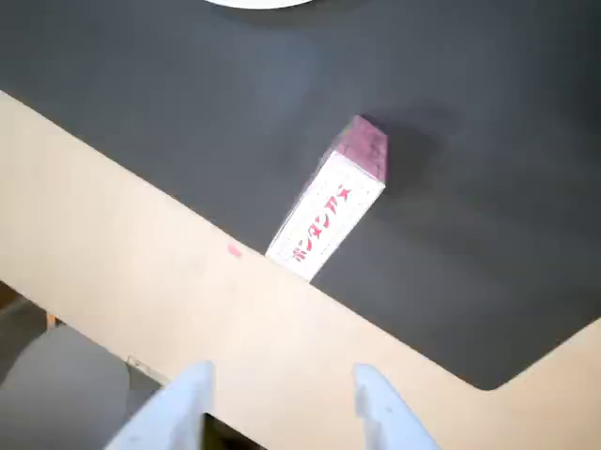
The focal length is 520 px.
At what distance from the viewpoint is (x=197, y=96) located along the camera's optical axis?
0.247m

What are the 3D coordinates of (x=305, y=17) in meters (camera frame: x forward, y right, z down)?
(0.214, -0.014, -0.092)

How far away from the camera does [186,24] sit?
229 millimetres

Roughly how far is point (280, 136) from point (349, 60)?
0.172 ft

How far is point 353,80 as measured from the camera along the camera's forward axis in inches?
8.79

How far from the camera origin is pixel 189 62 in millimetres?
239

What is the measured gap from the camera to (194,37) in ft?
0.761

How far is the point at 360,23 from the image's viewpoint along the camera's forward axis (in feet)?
0.688

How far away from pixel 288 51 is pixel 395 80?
5.1 centimetres

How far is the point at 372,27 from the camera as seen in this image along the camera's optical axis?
209 millimetres

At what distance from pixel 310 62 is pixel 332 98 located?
0.020m

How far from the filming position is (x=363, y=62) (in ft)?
0.715

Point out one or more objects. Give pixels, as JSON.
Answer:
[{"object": "box", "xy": [331, 203]}]

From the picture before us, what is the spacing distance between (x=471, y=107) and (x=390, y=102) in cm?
3.7

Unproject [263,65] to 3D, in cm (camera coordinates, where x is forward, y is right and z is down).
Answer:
(23.1, -3.5, -7.4)
